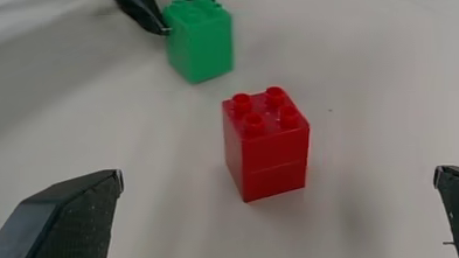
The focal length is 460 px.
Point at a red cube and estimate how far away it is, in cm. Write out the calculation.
Position in the image: (264, 144)
Opposite edges: (257, 94), (278, 193)
Size in the image = √((278 − 257)² + (193 − 94)²) = 101 px
True size ≈ 4.7 cm
Depth = focal length × true size ÷ size in the image = 460 × 4.7 ÷ 101 = 21.4 cm
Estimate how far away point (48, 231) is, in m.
0.069
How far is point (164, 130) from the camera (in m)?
0.254
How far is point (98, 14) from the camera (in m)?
0.360
